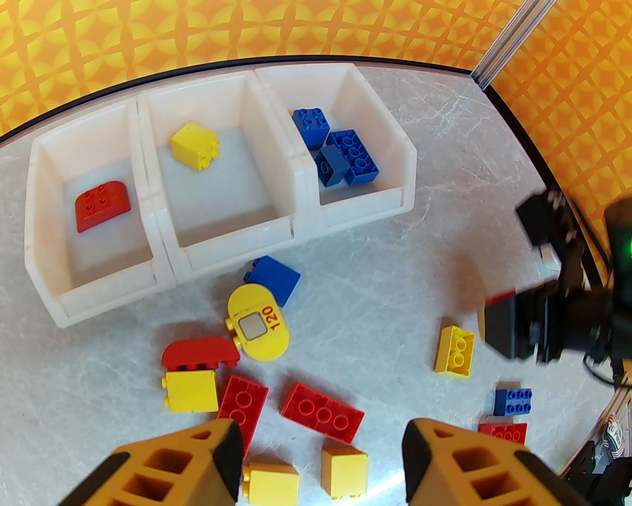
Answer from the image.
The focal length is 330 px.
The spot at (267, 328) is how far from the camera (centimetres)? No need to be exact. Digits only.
25

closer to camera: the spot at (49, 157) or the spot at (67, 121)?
spot at (49, 157)

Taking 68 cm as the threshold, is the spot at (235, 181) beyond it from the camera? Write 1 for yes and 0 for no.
0

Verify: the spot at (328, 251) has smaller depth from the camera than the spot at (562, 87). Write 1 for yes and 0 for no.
1

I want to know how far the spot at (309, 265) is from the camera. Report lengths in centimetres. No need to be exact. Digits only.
31

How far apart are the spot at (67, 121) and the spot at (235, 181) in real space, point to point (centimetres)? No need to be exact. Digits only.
27

